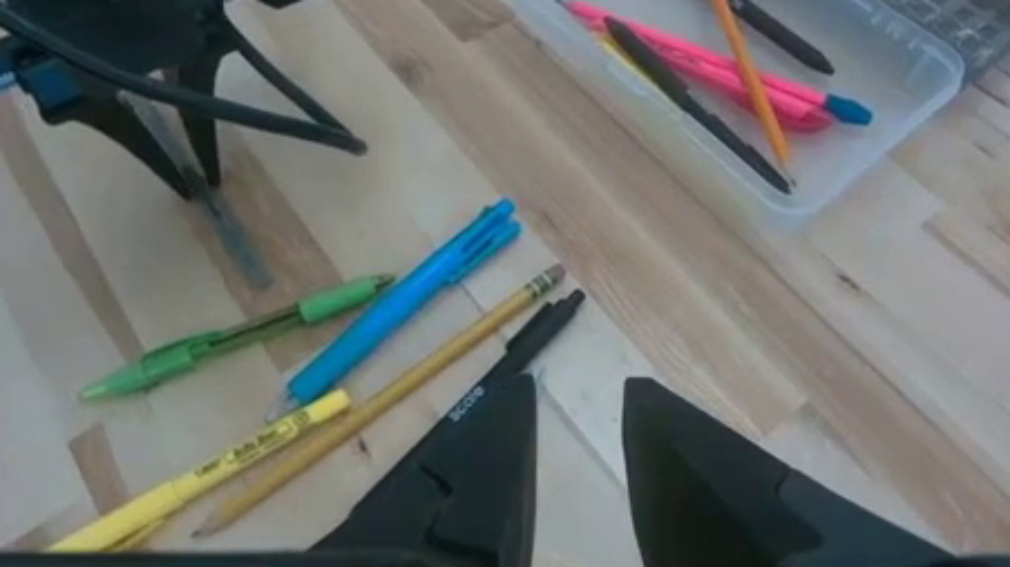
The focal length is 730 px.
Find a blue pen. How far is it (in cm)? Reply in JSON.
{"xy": [401, 298], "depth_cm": 32.5}
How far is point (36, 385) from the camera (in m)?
0.317
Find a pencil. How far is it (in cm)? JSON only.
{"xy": [410, 385], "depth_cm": 31.4}
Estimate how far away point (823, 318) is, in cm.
33.3
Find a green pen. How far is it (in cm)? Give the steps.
Position in the image: (231, 344)
Edges: (80, 396), (393, 275)
Size in the image = sqrt((393 - 80)^2 + (396 - 275)^2) = 336 px
Physical size ≈ 14.4 cm
Depth = focal length * physical size / size in the image = 730 * 14.4 / 336 = 31.3 cm
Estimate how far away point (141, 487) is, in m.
0.296
